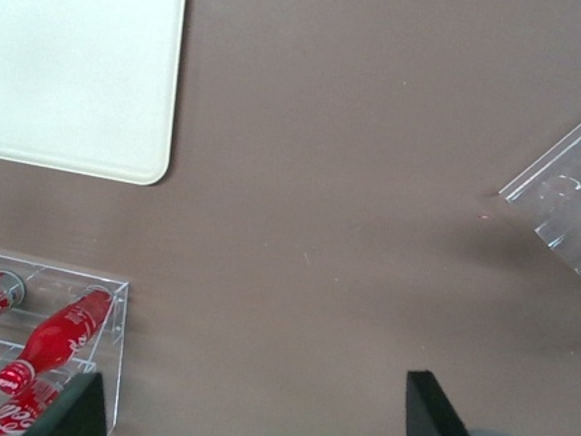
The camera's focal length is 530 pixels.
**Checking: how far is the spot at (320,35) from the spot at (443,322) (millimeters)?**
Roughly 362 mm.

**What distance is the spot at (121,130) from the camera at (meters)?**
Looks like 0.606 m.

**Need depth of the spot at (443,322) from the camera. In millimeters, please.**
Depth: 638 mm.

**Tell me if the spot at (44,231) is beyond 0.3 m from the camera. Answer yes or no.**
yes

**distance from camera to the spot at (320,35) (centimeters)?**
It's roughly 55.9 cm from the lens.

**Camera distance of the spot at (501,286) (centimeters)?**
Roughly 61.9 cm from the viewpoint.

